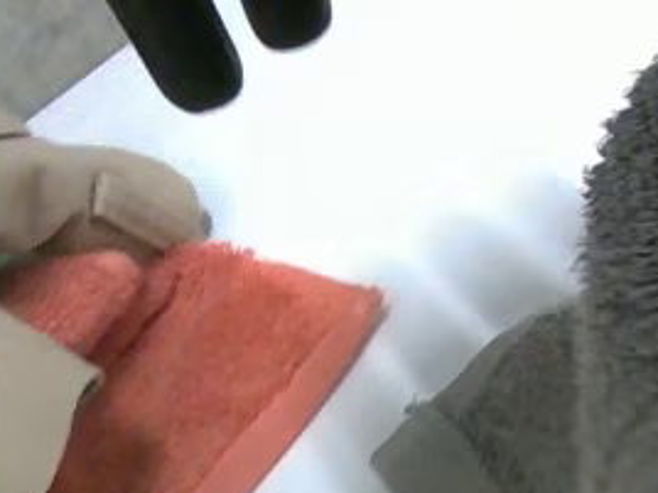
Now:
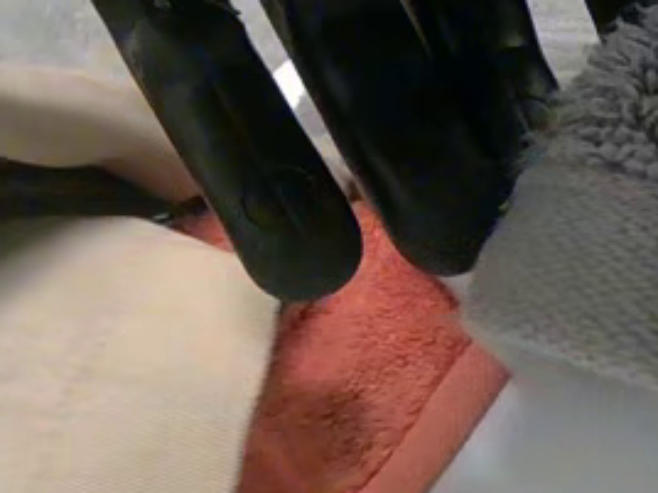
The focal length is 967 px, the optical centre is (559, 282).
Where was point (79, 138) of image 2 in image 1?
out of view
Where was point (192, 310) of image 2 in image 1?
[2, 400]
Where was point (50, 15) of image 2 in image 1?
out of view
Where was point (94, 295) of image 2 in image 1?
out of view
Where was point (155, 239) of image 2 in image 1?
out of view
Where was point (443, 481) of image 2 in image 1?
out of view
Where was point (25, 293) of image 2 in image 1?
out of view
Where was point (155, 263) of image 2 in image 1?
out of view
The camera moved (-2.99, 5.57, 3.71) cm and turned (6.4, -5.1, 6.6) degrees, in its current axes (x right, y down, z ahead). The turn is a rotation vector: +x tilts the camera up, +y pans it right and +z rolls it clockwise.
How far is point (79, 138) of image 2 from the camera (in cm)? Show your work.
In image 1: out of view, so can't triangulate
Depth by eye ≈ 18.2 cm
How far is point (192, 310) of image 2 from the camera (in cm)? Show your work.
In image 1: (2, 400)
Lens distortion: small
Without the rotation = (2, 400) rotated by (-6.4, 5.1, -6.6) degrees = (123, 561)
Parallax in y = 561 - 310 = 251 px
Pixels from centre = 561 - 282 = 279 px
Depth = (focal length · move down - pixels from centre · move ahead) / parallax = (967 · 5.57 - 279 · 3.71) / 251 = (5386.19 - 1035.09) / 251 = 4351.1 / 251 = 17.3 cm
